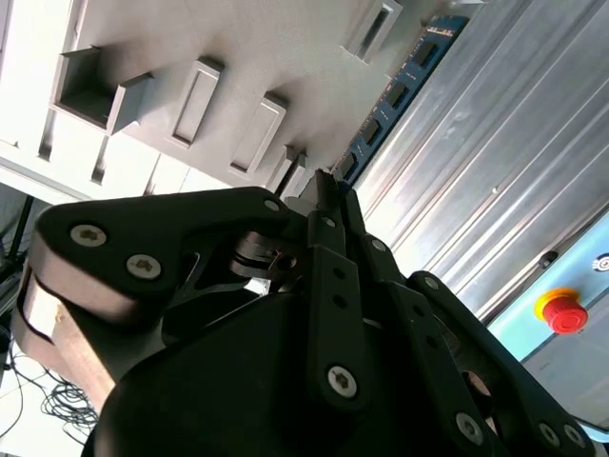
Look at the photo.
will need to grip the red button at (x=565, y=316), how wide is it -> 2.8 cm
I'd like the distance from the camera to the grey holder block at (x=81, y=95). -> 23.7 cm
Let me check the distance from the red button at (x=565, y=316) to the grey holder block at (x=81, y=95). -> 38.4 cm
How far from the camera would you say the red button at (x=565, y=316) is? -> 29.3 cm
